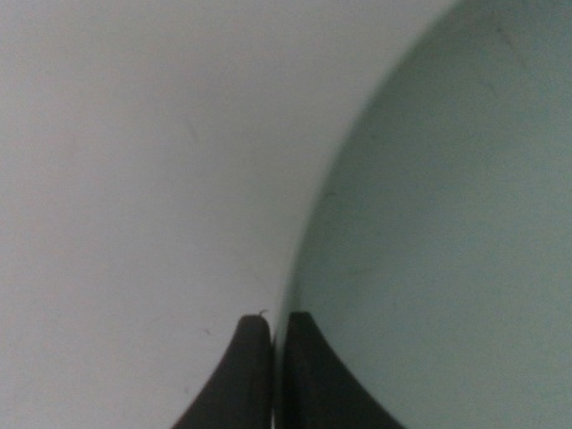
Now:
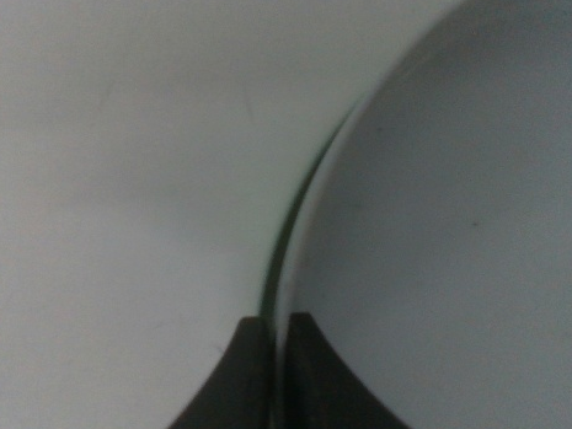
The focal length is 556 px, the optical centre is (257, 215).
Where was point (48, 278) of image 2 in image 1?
[64, 292]
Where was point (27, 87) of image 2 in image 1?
[18, 145]
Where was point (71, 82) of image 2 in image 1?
[52, 134]
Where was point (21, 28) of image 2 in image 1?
[3, 98]
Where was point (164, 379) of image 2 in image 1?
[170, 356]
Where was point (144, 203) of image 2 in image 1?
[129, 220]
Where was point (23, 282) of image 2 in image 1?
[46, 298]
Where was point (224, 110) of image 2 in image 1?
[181, 130]
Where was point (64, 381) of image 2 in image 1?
[92, 370]
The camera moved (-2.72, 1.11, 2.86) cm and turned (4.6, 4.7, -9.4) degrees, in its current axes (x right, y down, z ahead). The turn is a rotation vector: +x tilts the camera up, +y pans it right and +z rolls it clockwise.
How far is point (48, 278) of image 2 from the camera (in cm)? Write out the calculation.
Same point in image 1: (64, 292)
Lens distortion: small
Without the rotation = (64, 292) rotated by (-4.6, -4.7, 9.4) degrees = (-6, 303)
Parallax in x = -6 - 48 = -54 px
Pixels from centre = -6 - 257 = -263 px
Depth = (focal length * move right - pixels from centre * move ahead) / parallax = (556 * (-2.72) - (-263) * 2.86) / (-54) = (-1512.32 - (-752.18)) / (-54) = -760.14 / (-54) = 14.1 cm
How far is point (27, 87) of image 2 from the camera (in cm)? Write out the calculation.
Same point in image 1: (18, 145)
Lens distortion: small
Without the rotation = (18, 145) rotated by (-4.6, -4.7, 9.4) degrees = (-24, 145)
Parallax in y = 145 - 87 = 58 px
Pixels from centre = 145 - 215 = -70 px
Depth = (focal length * move down - pixels from centre * move ahead) / parallax = (556 * 1.11 - (-70) * 2.86) / 58 = (617.16 - (-200.2)) / 58 = 817.36 / 58 = 14.1 cm
